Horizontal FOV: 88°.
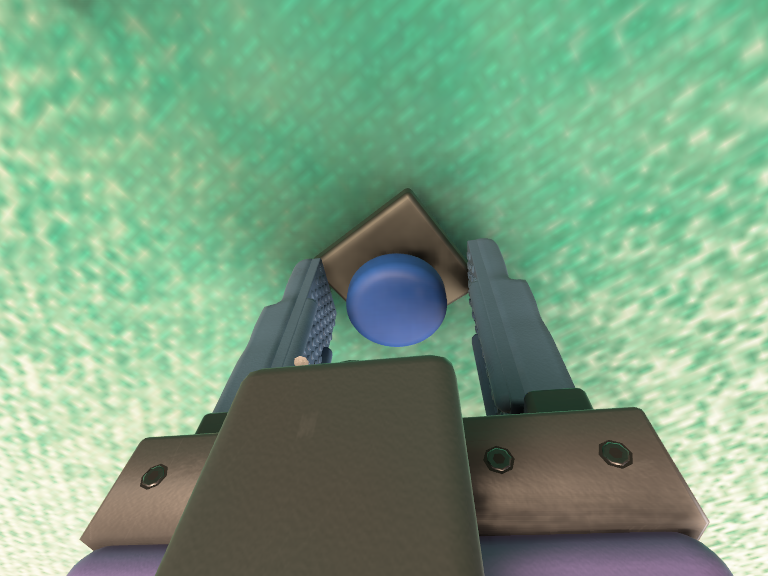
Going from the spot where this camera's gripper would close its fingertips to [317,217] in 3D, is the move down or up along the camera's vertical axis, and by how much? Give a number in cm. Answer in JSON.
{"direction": "up", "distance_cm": 2.5}

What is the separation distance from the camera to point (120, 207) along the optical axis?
6.34 inches

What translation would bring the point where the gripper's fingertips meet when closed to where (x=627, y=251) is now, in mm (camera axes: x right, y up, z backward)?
(96, 12, -7)

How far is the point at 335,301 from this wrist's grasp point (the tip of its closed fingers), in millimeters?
39

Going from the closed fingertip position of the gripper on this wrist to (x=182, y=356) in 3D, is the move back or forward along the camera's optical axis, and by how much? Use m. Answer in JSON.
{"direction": "forward", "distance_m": 0.046}

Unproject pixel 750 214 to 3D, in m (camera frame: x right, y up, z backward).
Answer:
(0.143, 0.029, -0.155)

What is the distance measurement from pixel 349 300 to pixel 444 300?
3.3 centimetres

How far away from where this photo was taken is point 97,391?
0.221 metres

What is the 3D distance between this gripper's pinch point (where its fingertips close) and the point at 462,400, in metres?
0.095

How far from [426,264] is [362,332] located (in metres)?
0.034

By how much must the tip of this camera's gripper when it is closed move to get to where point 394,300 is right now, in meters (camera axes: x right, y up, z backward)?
(-0.002, -0.008, 0.022)

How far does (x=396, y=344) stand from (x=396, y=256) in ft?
0.110

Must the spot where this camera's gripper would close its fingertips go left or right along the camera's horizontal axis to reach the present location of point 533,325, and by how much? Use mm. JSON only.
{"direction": "right", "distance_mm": 33}

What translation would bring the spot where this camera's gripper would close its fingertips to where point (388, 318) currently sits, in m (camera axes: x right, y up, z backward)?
(-0.004, -0.014, 0.018)

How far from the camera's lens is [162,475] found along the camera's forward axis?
7.1 cm

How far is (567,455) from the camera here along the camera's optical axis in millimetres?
63

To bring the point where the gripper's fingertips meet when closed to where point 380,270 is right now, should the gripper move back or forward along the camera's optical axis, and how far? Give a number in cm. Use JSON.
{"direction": "back", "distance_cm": 2.7}

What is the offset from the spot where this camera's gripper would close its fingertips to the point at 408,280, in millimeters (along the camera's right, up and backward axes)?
(3, -1, 27)

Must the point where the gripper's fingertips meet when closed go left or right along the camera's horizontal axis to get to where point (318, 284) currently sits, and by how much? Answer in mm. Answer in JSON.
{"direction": "left", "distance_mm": 29}

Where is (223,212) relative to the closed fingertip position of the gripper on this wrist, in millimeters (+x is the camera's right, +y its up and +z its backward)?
(-70, 27, -3)
